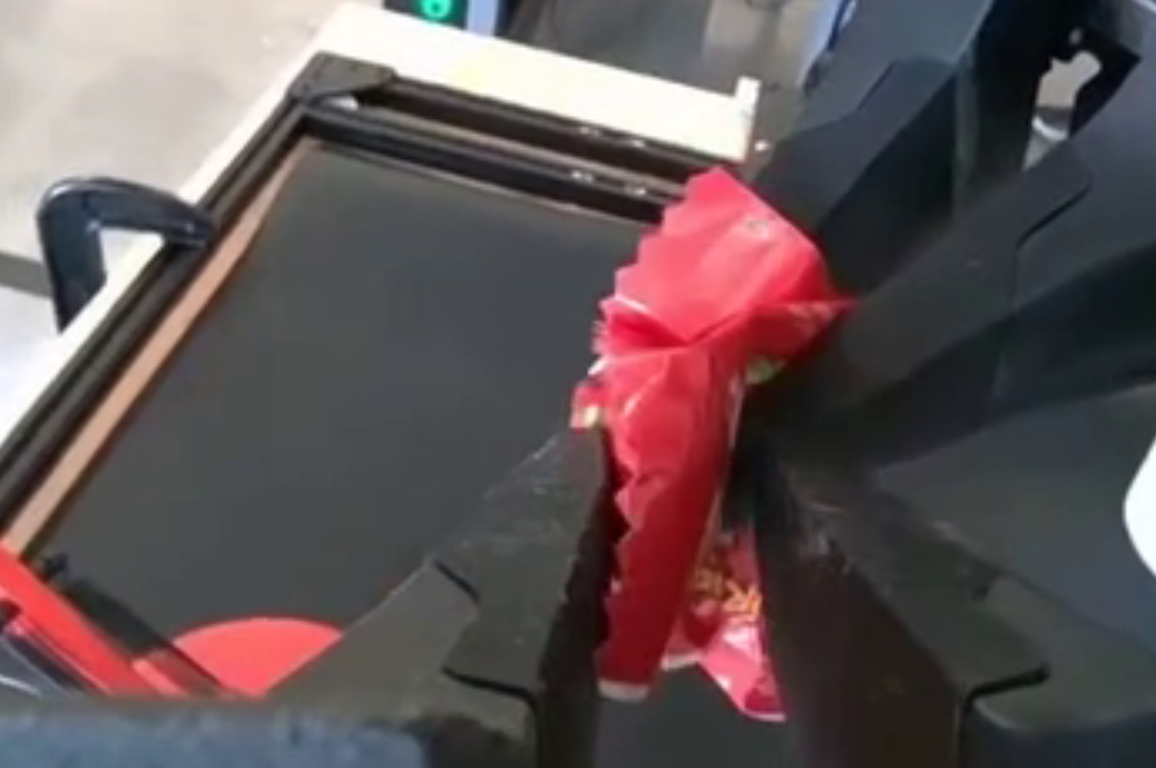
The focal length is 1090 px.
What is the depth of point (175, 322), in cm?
59.8
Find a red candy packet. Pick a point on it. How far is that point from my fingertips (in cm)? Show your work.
Where the fingertips would meet: at (695, 484), depth ≈ 11.0 cm
Red candy packet: at (726, 298), depth ≈ 10.8 cm
Ahead = object depth − fingertip depth = 10.8 − 11.0 = -0.2 cm
Right of the fingertips ≈ 0.3 cm
Down from the fingertips ≈ -1.9 cm
Distance = √(ahead² + right² + down²) = √((-0.2)² + 0.3² + (-1.9)²) = 1.9 cm
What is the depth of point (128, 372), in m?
0.568
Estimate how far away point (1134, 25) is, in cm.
13.1
